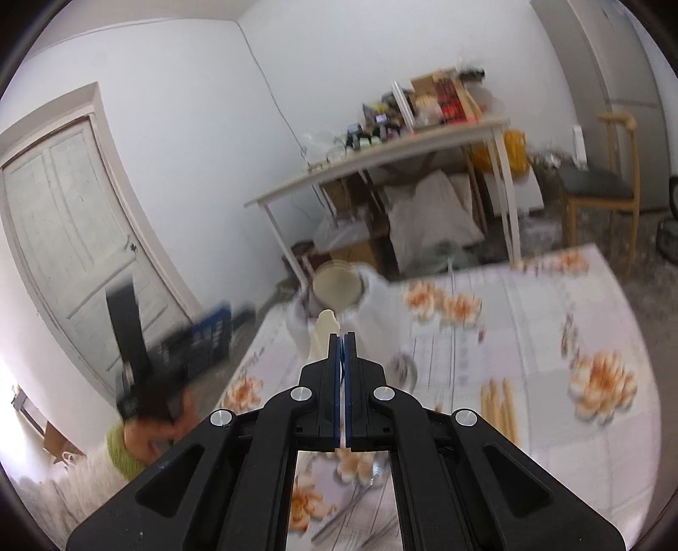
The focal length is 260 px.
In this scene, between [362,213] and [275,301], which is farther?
[275,301]

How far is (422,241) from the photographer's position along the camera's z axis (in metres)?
1.418

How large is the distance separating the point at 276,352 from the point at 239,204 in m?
1.530

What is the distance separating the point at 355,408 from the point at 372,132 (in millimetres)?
1406

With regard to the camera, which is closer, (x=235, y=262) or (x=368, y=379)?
(x=368, y=379)

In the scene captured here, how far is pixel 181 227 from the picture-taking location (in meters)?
1.354

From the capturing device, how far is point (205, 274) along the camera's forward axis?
1.482 metres

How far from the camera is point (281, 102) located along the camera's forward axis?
2.065 m

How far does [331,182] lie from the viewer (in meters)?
1.760

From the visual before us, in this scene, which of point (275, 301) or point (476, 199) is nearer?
point (476, 199)

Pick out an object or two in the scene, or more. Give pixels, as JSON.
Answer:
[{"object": "cream spoon", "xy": [324, 335]}]

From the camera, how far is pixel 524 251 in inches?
46.00

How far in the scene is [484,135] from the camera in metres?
0.667

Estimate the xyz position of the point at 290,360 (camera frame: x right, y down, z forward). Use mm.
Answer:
(-111, 161, 490)

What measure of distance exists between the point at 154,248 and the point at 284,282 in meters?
1.023

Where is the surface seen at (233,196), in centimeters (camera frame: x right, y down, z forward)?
(-81.4, -59.4, 168.9)

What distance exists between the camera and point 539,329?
0.994ft

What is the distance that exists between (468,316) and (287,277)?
5.879ft
